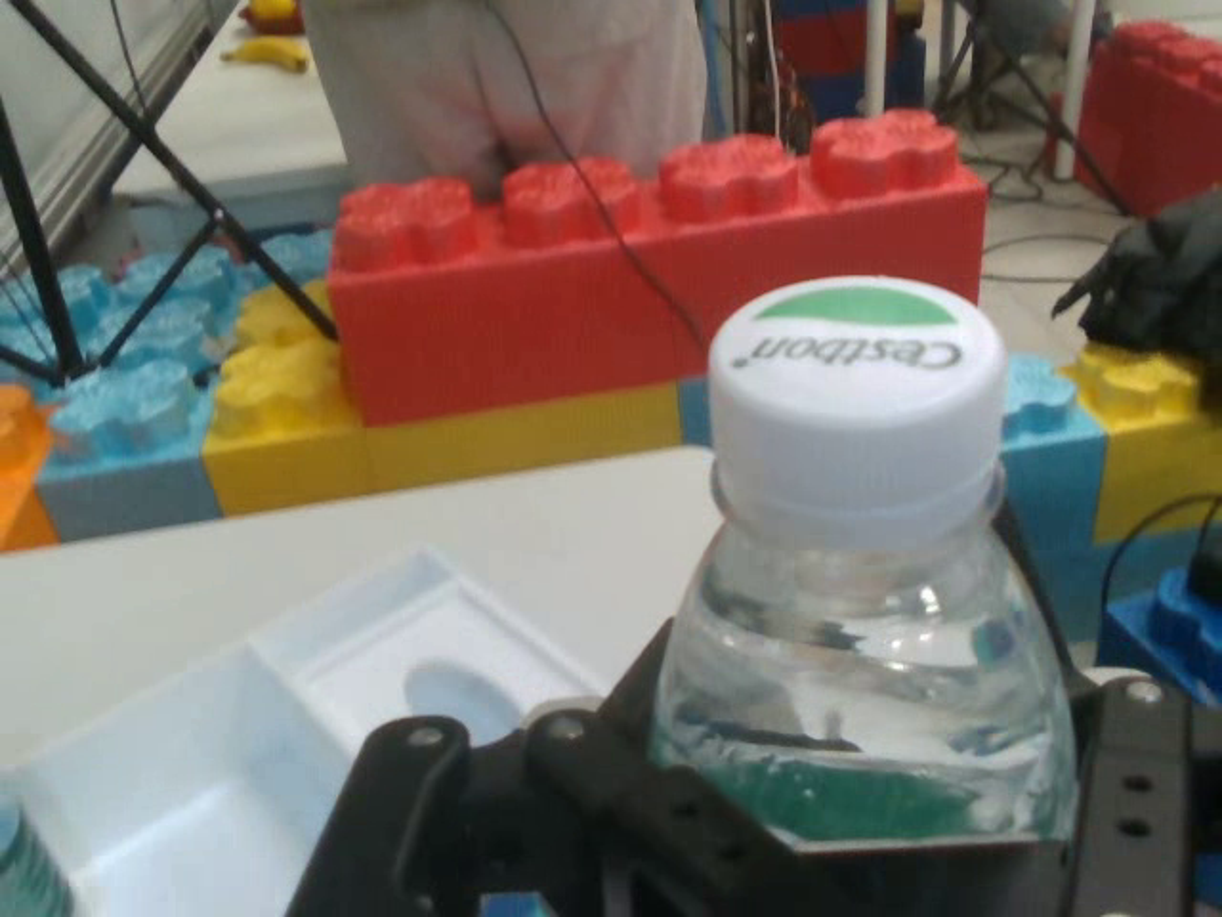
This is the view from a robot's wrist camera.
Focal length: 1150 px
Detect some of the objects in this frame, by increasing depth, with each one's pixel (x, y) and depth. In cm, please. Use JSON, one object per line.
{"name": "white plastic tray", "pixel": [210, 791], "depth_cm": 59.8}
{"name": "blue toy block", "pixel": [1169, 633], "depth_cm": 95.9}
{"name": "red toy block", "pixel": [443, 302], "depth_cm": 102.9}
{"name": "blue toy block", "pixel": [126, 457], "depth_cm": 107.6}
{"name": "yellow toy block", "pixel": [285, 430], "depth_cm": 108.5}
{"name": "yellow toy block", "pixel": [25, 436], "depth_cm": 110.4}
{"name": "blue toy block", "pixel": [692, 392], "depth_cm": 111.8}
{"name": "yellow toy block", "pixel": [640, 419], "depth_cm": 112.4}
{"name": "black tripod", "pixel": [69, 363], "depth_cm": 114.3}
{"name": "yellow toy block", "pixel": [268, 316], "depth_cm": 122.6}
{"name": "blue toy block", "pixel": [1054, 453], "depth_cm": 123.1}
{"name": "yellow toy block", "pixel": [1163, 444], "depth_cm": 124.8}
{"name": "blue toy block", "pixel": [1072, 579], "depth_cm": 133.0}
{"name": "blue toy block", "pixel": [306, 258], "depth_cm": 135.5}
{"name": "yellow banana", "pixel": [289, 54], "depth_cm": 191.2}
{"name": "red toy block", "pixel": [1152, 121], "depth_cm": 237.2}

